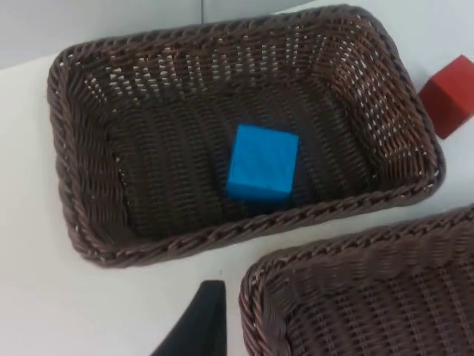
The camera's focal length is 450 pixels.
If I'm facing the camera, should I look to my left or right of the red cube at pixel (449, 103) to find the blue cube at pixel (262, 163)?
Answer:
Right.
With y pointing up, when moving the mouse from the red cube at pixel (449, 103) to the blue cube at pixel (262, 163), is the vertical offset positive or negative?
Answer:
Negative.
